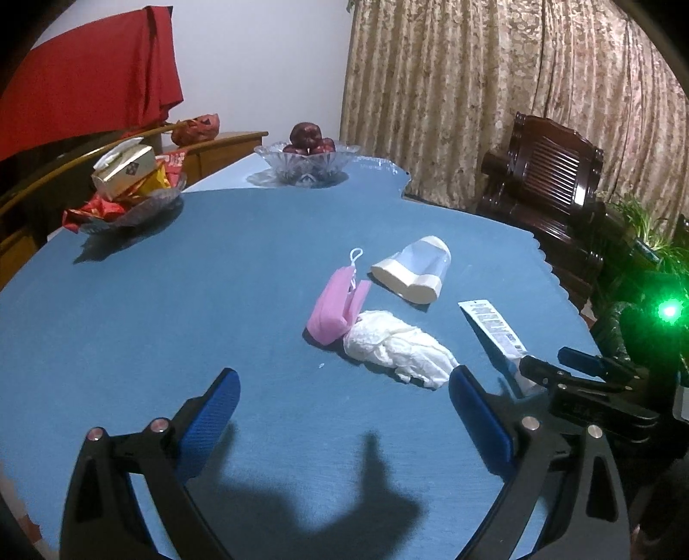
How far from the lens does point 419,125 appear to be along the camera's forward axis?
1.813 m

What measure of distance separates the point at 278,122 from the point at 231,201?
1652mm

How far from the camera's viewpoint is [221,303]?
26.0cm

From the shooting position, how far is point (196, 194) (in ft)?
1.684

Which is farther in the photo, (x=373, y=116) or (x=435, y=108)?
(x=373, y=116)

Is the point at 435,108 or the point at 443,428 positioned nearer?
the point at 443,428

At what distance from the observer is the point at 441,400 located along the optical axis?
0.627ft

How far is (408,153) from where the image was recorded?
200.0 cm

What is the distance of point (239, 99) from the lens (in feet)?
4.255

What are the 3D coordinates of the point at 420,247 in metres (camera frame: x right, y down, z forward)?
(0.089, -0.054, 0.300)

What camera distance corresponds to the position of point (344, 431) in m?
0.170

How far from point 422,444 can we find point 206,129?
142.9 cm

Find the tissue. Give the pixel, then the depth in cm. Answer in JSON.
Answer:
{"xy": [396, 345], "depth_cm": 19.8}

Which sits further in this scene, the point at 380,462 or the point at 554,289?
the point at 554,289

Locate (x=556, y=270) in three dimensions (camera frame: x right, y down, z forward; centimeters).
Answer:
(106.0, -11.5, 100.9)

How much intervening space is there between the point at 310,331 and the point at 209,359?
95 millimetres

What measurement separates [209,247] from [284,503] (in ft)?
1.115

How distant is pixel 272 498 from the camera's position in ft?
0.412
